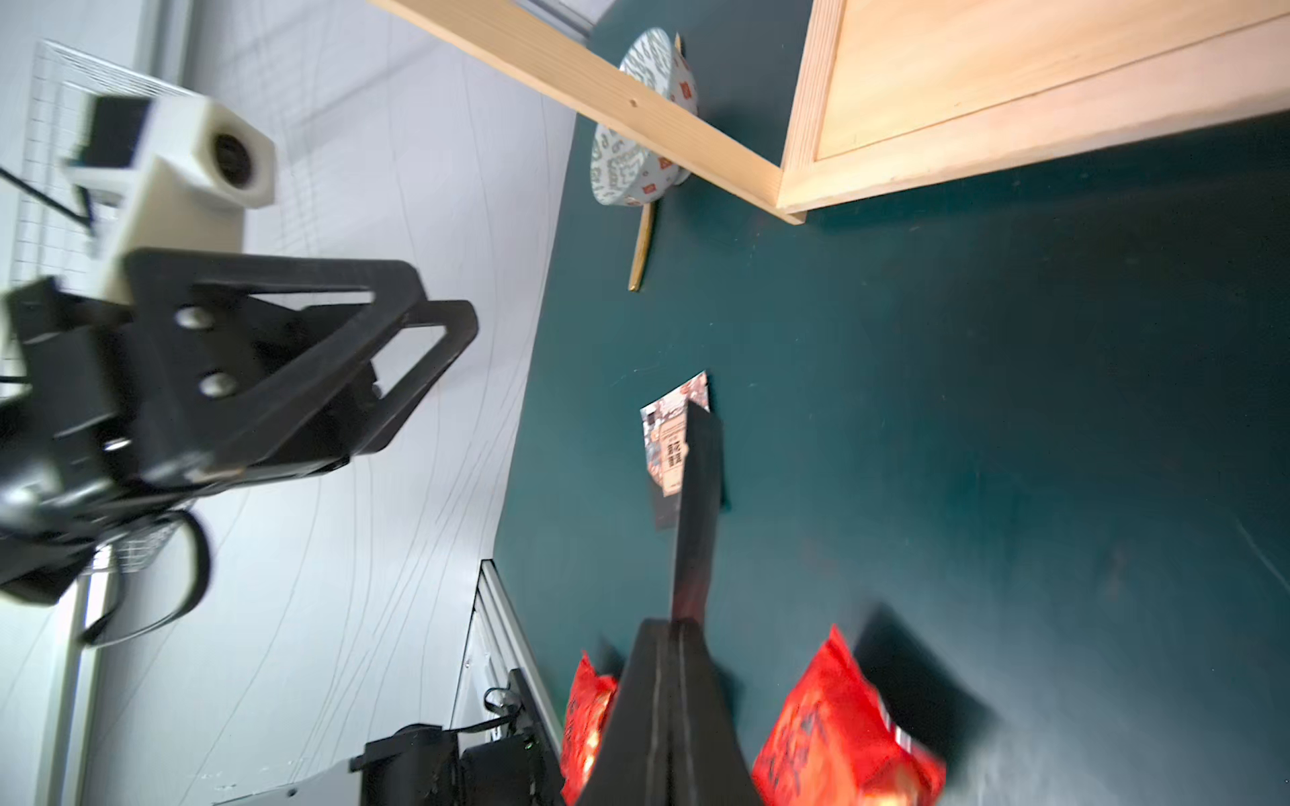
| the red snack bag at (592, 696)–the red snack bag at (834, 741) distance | 21.8 centimeters |
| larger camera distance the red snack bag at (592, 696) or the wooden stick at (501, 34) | the red snack bag |
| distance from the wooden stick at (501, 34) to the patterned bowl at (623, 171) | 20.5 centimeters |
